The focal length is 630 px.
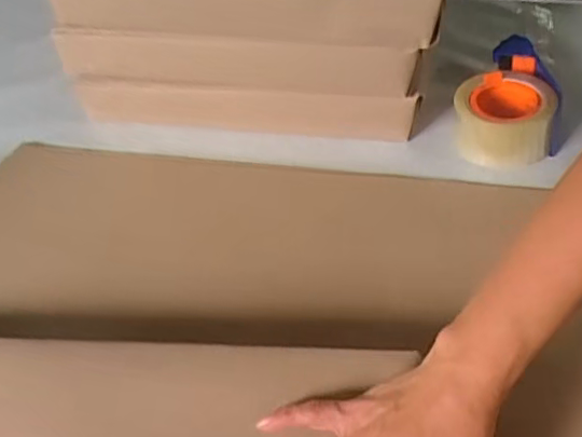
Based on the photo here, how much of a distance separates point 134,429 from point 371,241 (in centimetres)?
24.2

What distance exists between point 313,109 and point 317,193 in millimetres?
99

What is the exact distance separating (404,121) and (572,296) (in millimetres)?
339

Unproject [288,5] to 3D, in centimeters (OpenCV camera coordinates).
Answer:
(-0.2, -19.1, 55.8)

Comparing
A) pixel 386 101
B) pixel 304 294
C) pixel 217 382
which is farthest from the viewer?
pixel 386 101

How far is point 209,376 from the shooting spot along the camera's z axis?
0.430m

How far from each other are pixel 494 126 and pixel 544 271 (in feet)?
0.912

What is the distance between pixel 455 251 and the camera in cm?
53.1

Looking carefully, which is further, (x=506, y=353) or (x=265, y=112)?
(x=265, y=112)

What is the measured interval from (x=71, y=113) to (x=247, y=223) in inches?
12.14

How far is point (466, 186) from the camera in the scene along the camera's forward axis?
0.592m

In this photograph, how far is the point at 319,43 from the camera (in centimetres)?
58.5

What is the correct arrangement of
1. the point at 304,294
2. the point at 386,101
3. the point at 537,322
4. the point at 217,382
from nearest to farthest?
1. the point at 537,322
2. the point at 217,382
3. the point at 304,294
4. the point at 386,101

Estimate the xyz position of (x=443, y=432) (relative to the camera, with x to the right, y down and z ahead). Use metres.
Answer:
(0.083, 0.114, 0.344)

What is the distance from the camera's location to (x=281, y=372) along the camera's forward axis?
1.394 feet

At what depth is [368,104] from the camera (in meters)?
0.636

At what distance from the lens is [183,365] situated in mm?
437

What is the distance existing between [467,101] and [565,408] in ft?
0.991

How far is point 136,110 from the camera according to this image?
28.30 inches

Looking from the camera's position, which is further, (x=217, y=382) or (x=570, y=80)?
(x=570, y=80)

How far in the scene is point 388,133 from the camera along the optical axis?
65.8 centimetres

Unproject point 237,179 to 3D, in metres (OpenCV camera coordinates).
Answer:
(-0.052, -0.040, 0.651)

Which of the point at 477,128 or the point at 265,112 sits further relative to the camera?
the point at 265,112
